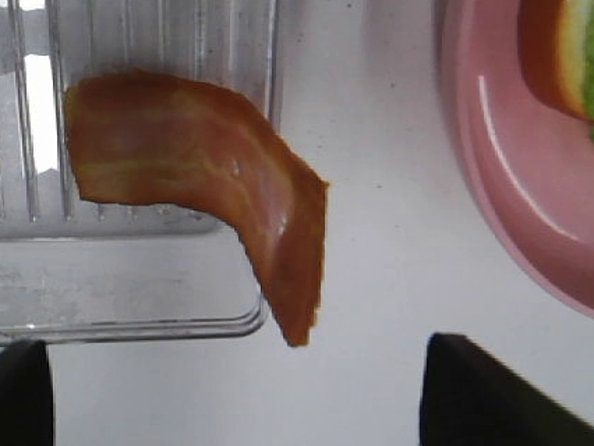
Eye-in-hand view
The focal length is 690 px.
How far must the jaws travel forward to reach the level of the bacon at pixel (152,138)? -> 11.2 centimetres
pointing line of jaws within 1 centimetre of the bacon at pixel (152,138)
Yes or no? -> no
